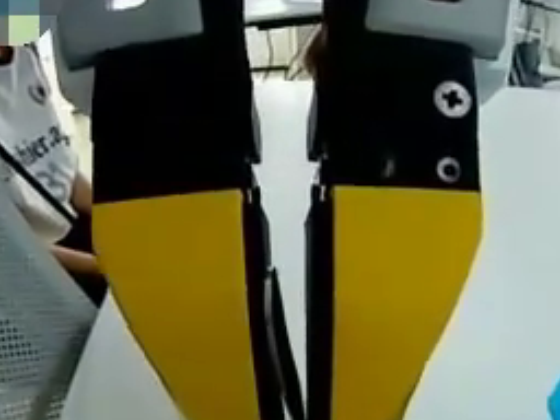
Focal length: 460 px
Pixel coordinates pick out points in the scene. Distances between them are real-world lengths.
Could you work out the distance between the spot at pixel (554, 62) and the spot at pixel (202, 25)?
Answer:
372.2 cm
Could you work out the distance between the spot at pixel (20, 130) and the spot at pixel (462, 121)?
Answer:
81.6 cm
Could you work out the distance between the spot at pixel (29, 230) and the spot at pixel (29, 73)?
Answer:
67.7 cm
Checking: how far is the spot at pixel (29, 73) from my camera right now?
Answer:
75.7 cm
Which is at a greater distance from the camera, the spot at pixel (202, 25) or the spot at pixel (20, 130)?
Answer:
the spot at pixel (20, 130)
Which is the closer of the two, the spot at pixel (462, 121) or the spot at pixel (554, 62)?
Answer:
the spot at pixel (462, 121)
Does the camera see the spot at pixel (88, 103) at a greater distance than the spot at pixel (29, 230)?
Answer:
no
